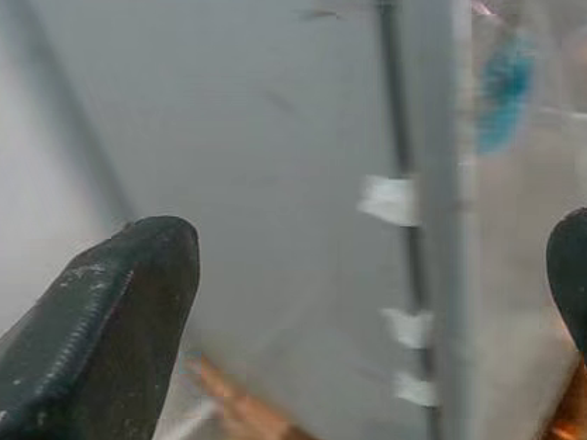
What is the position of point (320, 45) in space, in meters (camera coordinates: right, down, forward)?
(0.015, -0.096, 0.315)

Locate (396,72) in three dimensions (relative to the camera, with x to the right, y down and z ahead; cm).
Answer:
(5.3, -7.6, 29.0)

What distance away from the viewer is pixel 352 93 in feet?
1.050

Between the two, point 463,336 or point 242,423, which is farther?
point 242,423

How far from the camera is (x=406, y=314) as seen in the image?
41.7 cm

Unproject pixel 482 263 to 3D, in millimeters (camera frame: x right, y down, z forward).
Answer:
(119, 28, 353)

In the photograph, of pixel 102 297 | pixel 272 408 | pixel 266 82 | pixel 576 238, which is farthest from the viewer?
pixel 272 408

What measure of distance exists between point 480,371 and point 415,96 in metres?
0.230

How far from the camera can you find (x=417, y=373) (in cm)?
45.7

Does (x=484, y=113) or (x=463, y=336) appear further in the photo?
(x=463, y=336)

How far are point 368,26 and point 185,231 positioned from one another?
218mm

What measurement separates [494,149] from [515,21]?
0.229ft

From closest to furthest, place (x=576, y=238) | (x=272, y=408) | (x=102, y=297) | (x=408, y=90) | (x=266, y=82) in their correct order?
(x=102, y=297)
(x=576, y=238)
(x=408, y=90)
(x=266, y=82)
(x=272, y=408)

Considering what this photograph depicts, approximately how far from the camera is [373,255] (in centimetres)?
40.0

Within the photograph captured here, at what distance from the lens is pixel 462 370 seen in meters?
0.413

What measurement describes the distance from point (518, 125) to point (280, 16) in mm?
154

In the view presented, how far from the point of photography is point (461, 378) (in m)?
0.420

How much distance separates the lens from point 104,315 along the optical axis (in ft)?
0.220

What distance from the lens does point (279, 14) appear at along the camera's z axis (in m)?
0.323

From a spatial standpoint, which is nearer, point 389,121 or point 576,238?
point 576,238

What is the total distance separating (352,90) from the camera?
1.045 feet

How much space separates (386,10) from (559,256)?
20.1 centimetres

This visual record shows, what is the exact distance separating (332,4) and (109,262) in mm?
248
